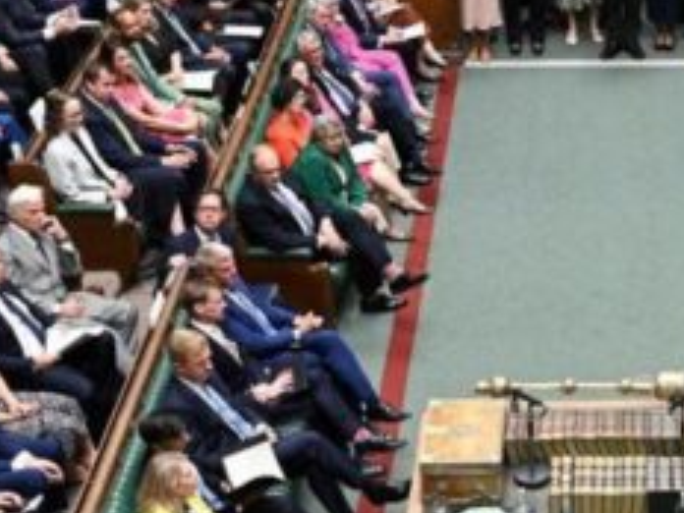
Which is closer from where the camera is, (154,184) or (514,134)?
(154,184)

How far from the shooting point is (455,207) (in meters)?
10.9

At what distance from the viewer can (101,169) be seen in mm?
9718

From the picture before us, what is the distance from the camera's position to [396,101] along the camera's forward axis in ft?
36.9

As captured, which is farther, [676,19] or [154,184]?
[676,19]

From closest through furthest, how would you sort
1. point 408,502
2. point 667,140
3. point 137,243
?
point 408,502 < point 137,243 < point 667,140

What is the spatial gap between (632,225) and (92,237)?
3.01 meters

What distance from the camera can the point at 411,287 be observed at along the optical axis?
32.7ft

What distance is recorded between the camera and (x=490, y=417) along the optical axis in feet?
24.7

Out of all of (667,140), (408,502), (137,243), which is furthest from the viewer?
(667,140)

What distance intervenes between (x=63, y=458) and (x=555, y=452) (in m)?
1.98

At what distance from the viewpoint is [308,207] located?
9.56 metres

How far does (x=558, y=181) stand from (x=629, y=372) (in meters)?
2.38

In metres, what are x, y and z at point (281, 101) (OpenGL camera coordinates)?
(-0.31, 0.82, -9.96)

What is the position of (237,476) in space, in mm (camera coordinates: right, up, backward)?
(-396, -846, -7328)

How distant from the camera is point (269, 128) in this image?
993 centimetres

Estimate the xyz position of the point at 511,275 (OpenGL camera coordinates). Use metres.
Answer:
(0.92, -0.10, -10.07)

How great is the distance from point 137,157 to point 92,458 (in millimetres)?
2769

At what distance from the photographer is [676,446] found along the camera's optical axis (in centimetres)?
729

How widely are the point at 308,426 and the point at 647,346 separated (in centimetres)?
201

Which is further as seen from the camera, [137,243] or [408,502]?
[137,243]

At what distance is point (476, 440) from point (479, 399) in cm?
45

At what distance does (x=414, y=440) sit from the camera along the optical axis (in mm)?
8656
